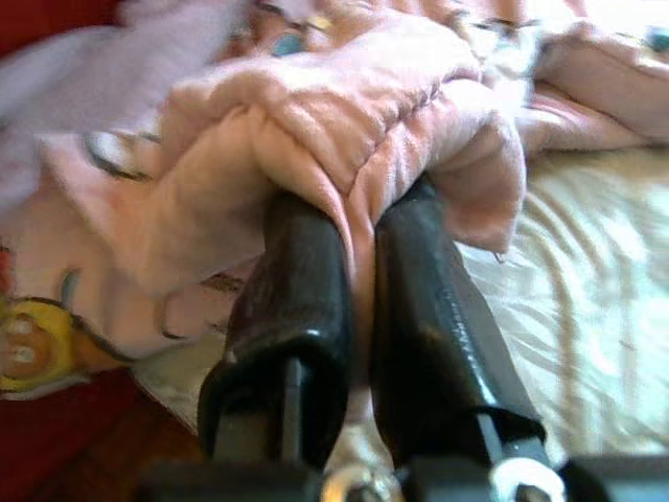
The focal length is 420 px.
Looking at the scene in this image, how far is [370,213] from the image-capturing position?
0.068m

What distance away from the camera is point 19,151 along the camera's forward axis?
342 millimetres

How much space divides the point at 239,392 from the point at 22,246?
0.319 m

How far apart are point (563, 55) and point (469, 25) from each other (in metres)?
0.096

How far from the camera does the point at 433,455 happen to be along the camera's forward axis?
8.3cm

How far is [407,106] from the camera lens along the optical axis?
0.245 feet

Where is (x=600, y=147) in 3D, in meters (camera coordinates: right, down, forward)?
(0.273, -0.101, 0.416)

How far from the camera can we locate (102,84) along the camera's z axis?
35.9 centimetres

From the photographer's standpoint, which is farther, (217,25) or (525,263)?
(217,25)

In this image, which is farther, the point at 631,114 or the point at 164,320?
the point at 631,114

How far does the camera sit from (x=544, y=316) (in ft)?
1.090

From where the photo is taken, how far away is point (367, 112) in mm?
71

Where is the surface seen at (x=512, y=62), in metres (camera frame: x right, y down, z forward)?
(0.159, -0.162, 0.360)

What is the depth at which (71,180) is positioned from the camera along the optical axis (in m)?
0.286

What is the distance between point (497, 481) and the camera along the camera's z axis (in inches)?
2.40

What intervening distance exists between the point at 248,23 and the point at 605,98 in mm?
381

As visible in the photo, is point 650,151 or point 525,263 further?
point 650,151

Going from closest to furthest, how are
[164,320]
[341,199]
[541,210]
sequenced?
[341,199] → [164,320] → [541,210]

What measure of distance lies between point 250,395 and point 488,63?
1.206 feet

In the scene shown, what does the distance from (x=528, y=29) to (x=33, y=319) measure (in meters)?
0.486

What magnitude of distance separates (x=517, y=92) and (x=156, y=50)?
1.083ft

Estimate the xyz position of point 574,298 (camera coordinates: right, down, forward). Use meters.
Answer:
(0.201, 0.042, 0.341)

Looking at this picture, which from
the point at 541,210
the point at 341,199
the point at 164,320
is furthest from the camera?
the point at 541,210
